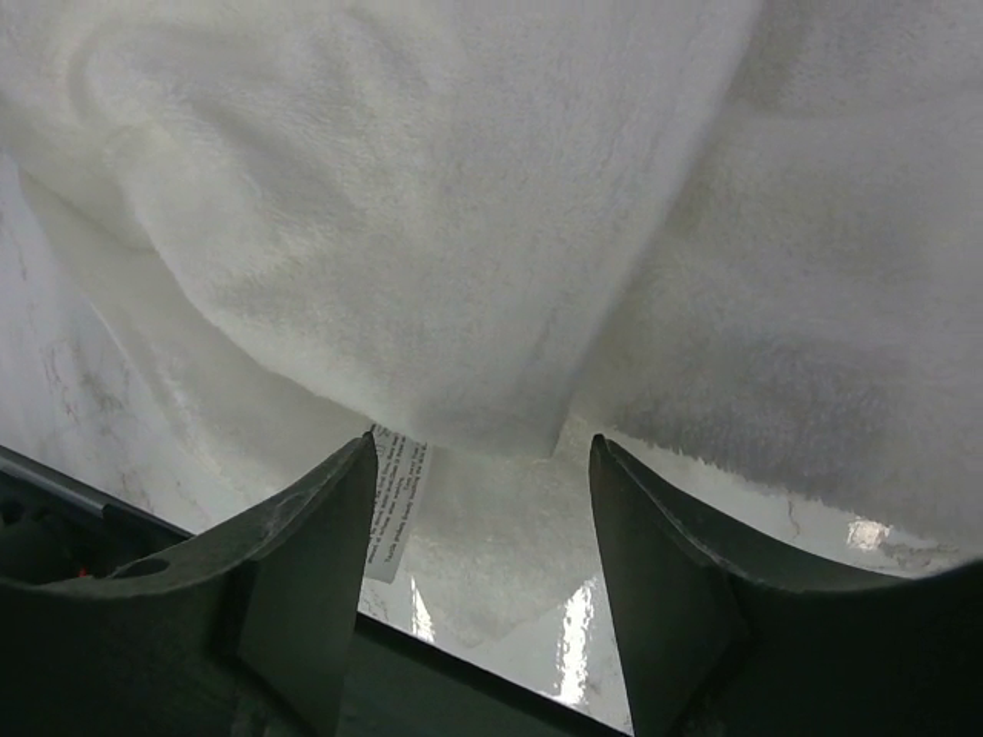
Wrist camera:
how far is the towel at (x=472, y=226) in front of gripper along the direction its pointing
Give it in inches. 2.2 in along the approach axis.
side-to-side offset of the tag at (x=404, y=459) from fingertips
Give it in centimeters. Estimate: 2.3 cm left.
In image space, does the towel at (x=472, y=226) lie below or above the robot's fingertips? The towel at (x=472, y=226) appears above the robot's fingertips in the photo.
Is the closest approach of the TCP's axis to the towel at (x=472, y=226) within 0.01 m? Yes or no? No
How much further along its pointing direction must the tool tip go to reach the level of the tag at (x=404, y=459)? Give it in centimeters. Something like 1.6 cm.
